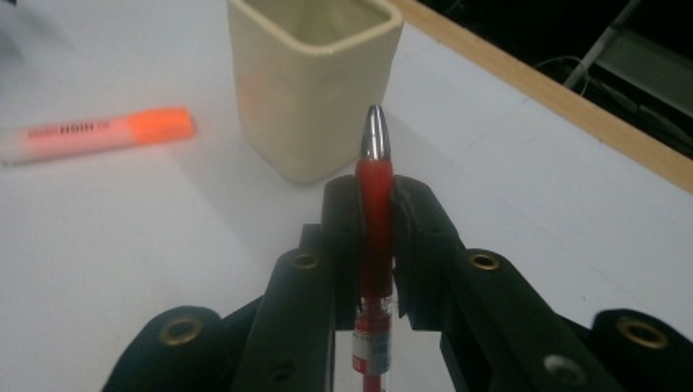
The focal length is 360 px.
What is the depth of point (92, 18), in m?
0.336
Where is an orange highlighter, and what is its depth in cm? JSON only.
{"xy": [97, 134], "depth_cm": 24.0}
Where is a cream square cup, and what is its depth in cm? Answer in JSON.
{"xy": [312, 79], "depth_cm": 18.0}
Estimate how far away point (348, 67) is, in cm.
18.7
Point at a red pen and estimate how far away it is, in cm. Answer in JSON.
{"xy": [373, 214], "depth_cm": 10.1}
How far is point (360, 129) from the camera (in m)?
0.243
